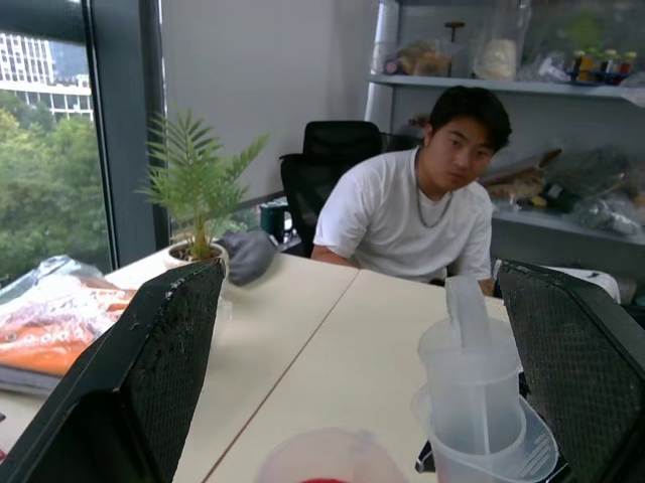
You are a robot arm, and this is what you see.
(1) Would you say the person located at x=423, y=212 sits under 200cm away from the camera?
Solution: Yes
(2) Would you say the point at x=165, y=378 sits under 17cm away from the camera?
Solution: Yes
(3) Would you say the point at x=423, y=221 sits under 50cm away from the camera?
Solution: No
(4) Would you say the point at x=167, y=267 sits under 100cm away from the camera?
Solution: Yes
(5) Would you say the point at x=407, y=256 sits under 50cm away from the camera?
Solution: No
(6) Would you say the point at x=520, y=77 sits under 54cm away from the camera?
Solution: No
